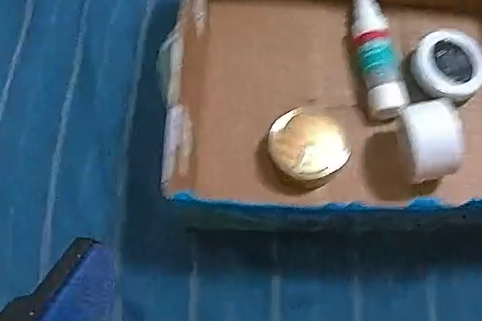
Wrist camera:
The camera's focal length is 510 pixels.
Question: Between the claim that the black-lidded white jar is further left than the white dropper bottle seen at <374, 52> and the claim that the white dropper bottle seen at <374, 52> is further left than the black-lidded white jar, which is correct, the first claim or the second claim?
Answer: the second claim

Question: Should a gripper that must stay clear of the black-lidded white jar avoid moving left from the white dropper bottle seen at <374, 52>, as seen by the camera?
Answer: no

